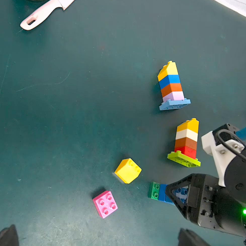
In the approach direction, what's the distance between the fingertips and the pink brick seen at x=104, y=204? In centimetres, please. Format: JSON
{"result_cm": 15.0}
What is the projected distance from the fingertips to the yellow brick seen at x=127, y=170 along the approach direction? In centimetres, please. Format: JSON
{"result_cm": 18.9}
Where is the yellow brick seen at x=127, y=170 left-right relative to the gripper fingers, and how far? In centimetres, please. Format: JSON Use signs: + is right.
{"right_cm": 5.3}
